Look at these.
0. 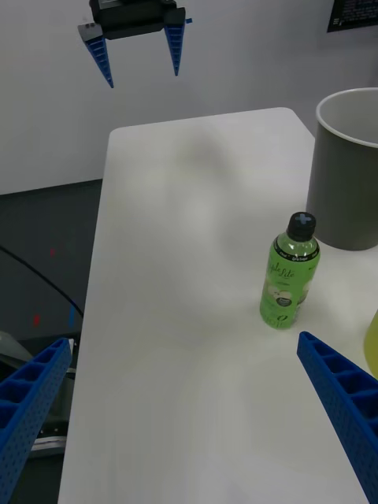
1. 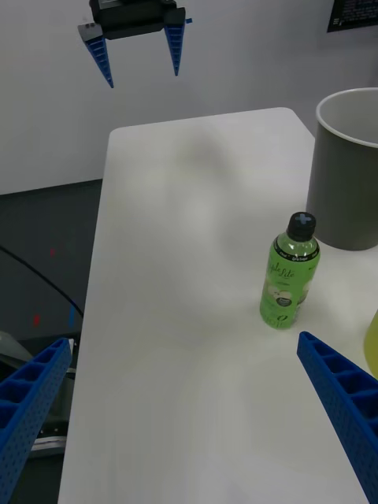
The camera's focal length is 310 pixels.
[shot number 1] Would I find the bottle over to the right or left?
right

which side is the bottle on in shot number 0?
right

